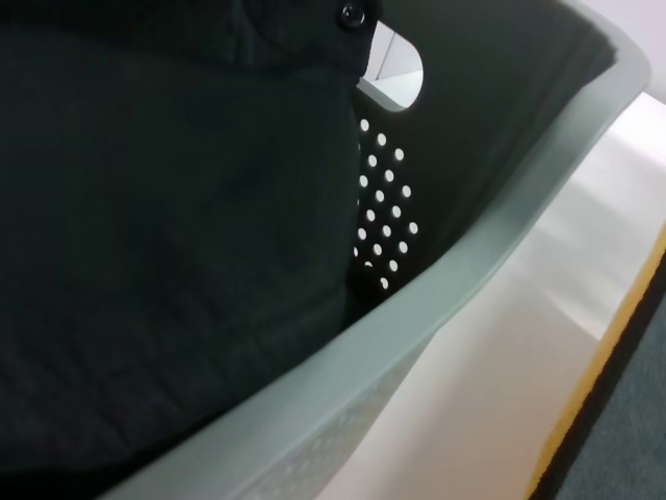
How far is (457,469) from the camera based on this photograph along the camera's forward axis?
0.299 metres

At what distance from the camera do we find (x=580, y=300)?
0.434m

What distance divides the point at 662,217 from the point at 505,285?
240mm

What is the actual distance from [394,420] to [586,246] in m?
0.261

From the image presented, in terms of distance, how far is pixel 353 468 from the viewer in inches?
11.09

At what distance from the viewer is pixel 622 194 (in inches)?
22.76

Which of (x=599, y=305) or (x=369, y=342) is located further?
(x=599, y=305)

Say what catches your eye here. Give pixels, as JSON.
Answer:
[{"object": "towel", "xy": [624, 418]}]

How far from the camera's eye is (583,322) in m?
0.417

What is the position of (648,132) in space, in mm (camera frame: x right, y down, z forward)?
(361, -134, 716)

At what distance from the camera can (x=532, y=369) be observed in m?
0.368

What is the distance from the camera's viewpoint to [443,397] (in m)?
0.330

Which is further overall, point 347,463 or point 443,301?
point 347,463

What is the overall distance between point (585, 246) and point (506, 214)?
14.90 inches

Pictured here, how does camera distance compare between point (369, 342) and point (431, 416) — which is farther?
point (431, 416)

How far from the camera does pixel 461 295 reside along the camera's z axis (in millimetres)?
128

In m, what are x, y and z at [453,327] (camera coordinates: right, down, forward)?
(0.074, 0.044, 0.372)

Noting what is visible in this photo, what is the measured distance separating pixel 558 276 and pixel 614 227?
114 millimetres
